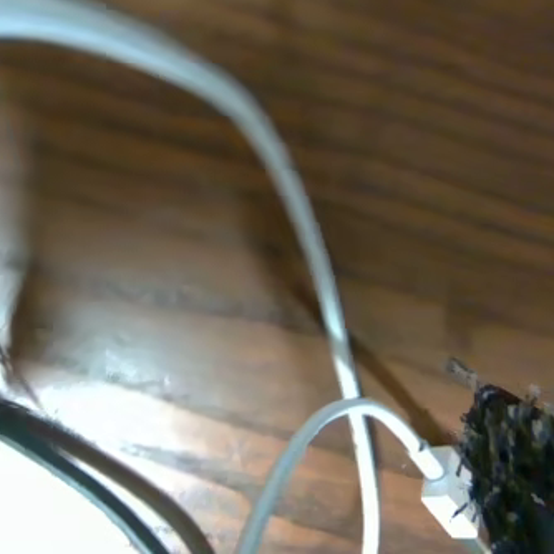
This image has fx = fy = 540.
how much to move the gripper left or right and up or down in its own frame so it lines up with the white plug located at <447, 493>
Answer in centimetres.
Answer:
right 5.6; down 3.2
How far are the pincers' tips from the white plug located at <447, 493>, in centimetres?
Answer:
6.7
